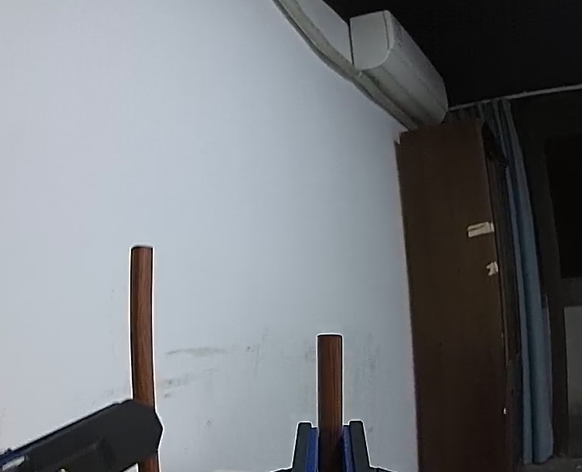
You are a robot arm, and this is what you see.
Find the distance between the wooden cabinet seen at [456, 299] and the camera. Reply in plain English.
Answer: In this image, the depth of the wooden cabinet seen at [456, 299] is roughly 81.5 inches.
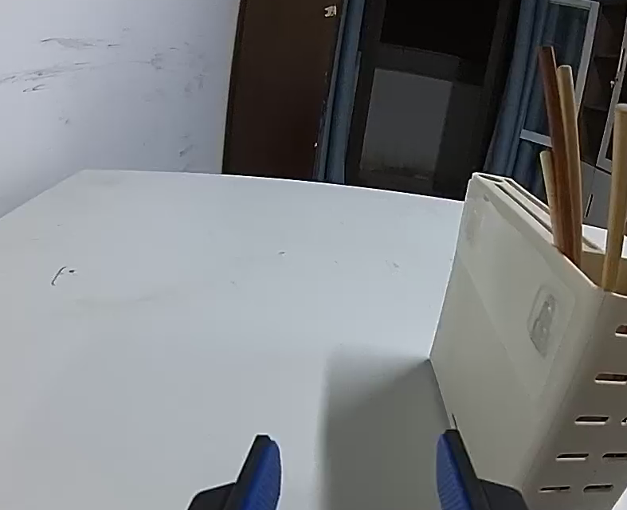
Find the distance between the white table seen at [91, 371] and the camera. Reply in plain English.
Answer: In this image, the depth of the white table seen at [91, 371] is roughly 14.3 inches.
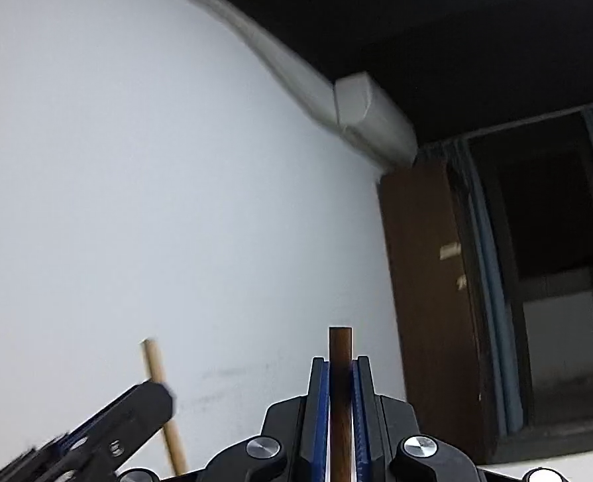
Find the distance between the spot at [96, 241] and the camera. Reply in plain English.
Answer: In this image, the depth of the spot at [96, 241] is roughly 33.3 inches.
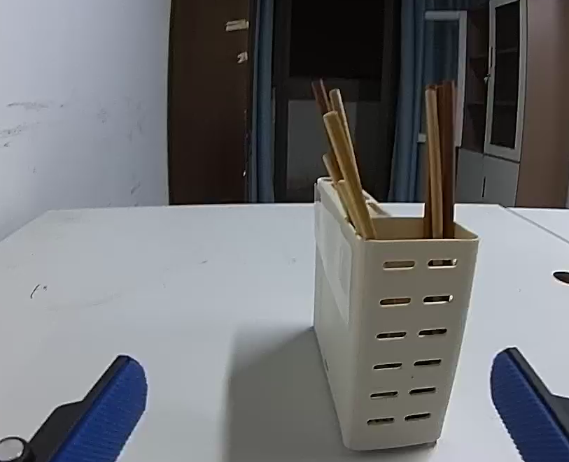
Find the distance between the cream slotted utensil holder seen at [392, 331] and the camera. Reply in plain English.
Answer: In this image, the depth of the cream slotted utensil holder seen at [392, 331] is roughly 10.2 inches.
